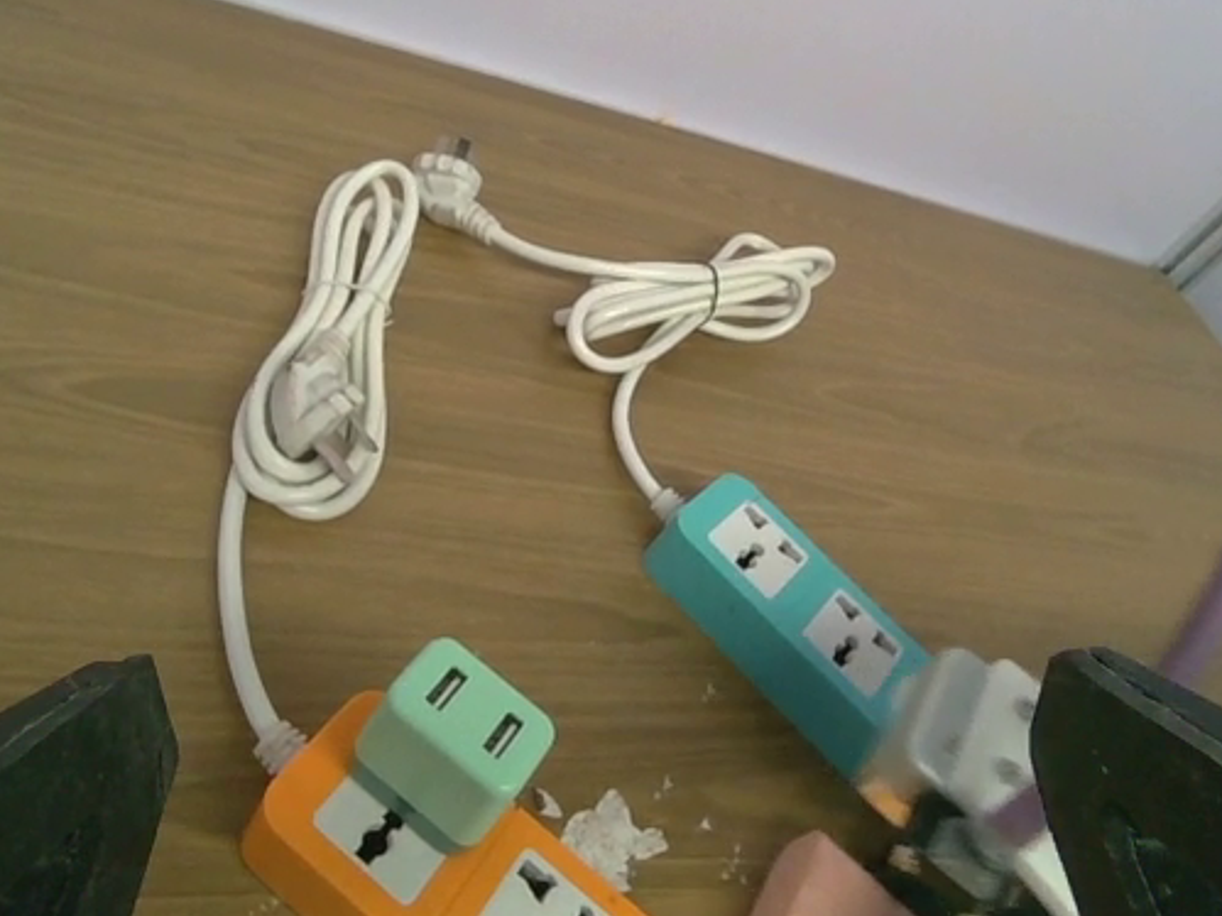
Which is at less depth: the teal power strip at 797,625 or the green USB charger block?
green USB charger block
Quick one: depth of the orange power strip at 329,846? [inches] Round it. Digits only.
10
